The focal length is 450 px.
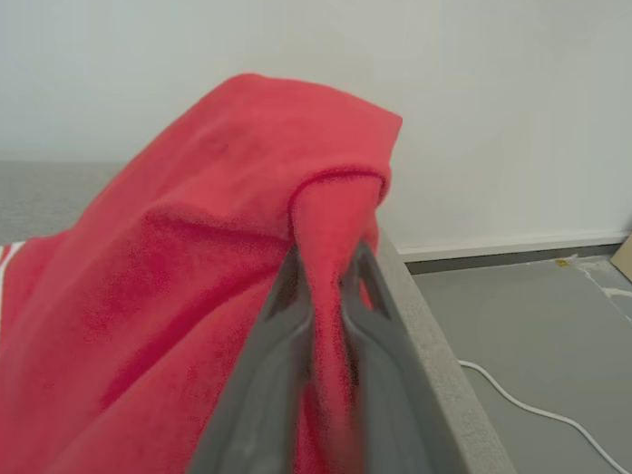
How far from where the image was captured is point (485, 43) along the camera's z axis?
0.537 metres

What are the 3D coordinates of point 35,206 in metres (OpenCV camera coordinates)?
(-0.206, -0.023, 0.338)

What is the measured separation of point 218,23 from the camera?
1.536 ft

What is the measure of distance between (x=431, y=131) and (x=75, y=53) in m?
0.428

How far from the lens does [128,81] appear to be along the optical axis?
19.15 inches

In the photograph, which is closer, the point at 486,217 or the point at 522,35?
the point at 522,35

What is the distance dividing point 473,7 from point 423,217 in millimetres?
308

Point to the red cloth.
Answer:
[172, 287]

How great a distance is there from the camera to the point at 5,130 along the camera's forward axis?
49.2 cm

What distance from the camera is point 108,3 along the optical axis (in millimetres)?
438

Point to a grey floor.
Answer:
(580, 314)

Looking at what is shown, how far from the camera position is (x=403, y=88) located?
55.4 cm

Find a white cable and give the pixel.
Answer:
(557, 416)

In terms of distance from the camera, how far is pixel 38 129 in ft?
1.633

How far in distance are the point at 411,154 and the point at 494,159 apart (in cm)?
14.1

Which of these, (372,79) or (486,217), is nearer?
(372,79)

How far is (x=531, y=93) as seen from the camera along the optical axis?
59.6 cm

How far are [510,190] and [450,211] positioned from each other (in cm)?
10.5

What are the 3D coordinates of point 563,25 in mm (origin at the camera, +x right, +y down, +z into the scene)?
(316, -270, 541)
